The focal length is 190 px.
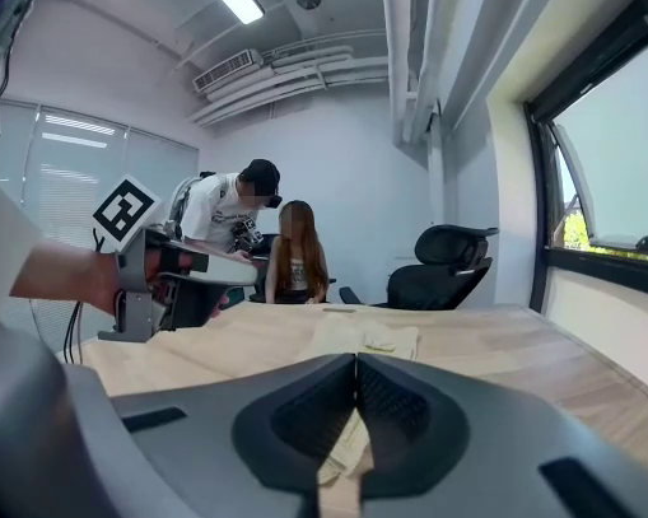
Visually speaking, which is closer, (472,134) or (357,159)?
(472,134)

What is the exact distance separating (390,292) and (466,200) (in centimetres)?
114.4

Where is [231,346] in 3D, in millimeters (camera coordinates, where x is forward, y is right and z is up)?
(444, -237, -217)

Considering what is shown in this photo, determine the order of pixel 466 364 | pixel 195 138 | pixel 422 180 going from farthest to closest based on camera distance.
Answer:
pixel 195 138, pixel 422 180, pixel 466 364

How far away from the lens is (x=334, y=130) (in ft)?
6.617

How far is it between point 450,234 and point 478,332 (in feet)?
1.011

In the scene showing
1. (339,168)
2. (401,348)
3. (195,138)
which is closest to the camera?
(401,348)

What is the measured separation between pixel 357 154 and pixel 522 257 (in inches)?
73.00

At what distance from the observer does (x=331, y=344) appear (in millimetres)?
411

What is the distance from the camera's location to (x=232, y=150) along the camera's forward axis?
8.218 feet

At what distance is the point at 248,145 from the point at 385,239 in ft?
7.330

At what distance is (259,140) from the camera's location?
7.731 ft

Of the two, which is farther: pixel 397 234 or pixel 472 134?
pixel 397 234

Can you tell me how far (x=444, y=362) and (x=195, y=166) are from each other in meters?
3.484

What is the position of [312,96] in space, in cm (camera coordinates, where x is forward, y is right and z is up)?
(206.3, -21.9, 209.9)

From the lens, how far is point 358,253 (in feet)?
6.734

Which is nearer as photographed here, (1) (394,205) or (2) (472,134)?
(2) (472,134)

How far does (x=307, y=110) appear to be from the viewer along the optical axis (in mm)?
2104

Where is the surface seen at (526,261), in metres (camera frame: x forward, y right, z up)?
(0.683, 1.061, -0.014)

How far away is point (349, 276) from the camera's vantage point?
2108 mm

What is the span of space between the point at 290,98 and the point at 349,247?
7.151 feet

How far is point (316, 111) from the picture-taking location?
6.774 ft

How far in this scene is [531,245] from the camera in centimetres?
66.2
